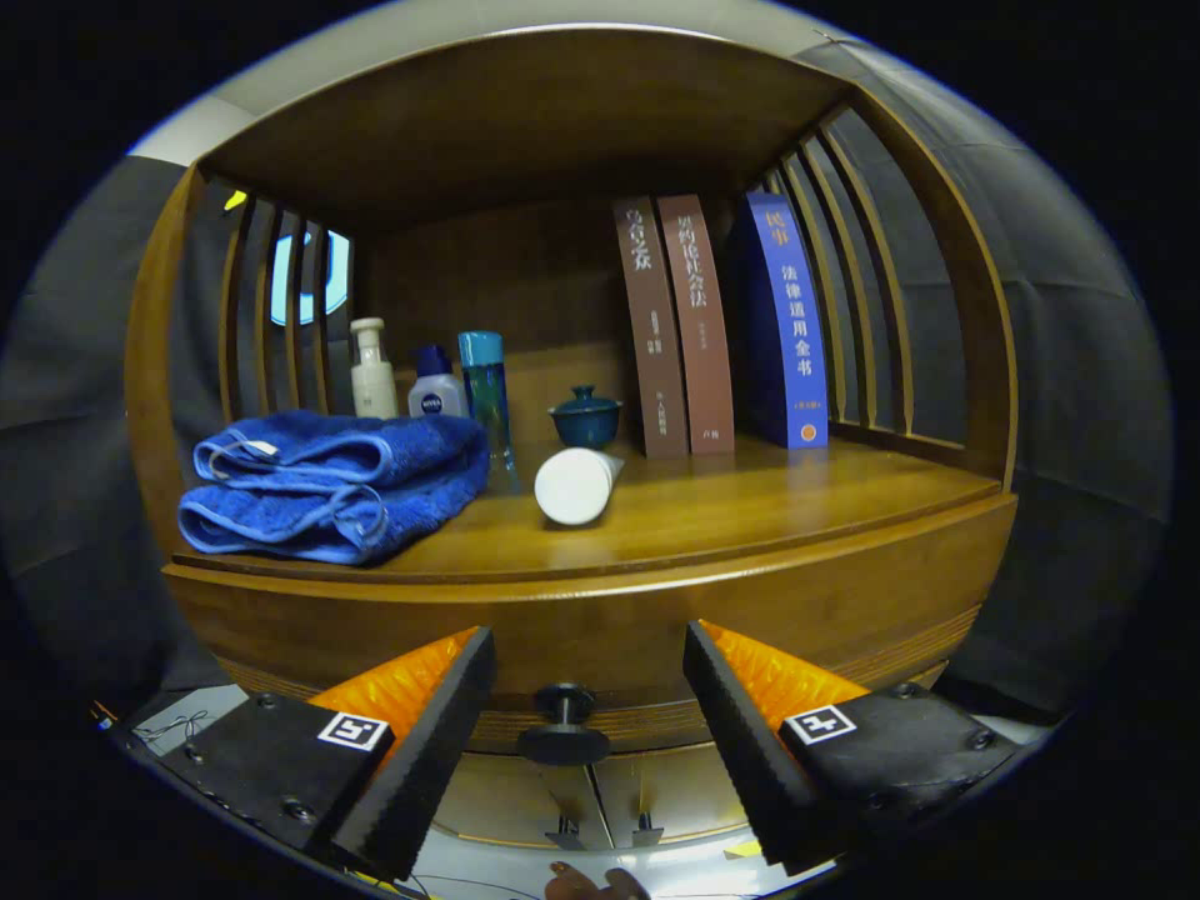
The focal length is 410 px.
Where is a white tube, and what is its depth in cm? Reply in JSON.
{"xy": [578, 486], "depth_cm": 20.0}
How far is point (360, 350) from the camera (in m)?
0.355
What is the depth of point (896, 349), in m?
0.225
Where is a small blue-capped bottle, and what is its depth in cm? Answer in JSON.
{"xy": [436, 390], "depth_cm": 38.2}
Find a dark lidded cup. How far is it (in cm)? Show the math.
Position in the image: (585, 420)
Opposite edges: (550, 413), (618, 420)
Size in pixels = sqrt((618 - 550)^2 + (420 - 413)^2) = 68 px
Physical size ≈ 6.4 cm
Distance from the camera = focal length * physical size / size in pixels = 410 * 6.4 / 68 = 38.6 cm
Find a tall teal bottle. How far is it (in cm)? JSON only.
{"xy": [488, 388], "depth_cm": 35.8}
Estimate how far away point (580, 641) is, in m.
0.139
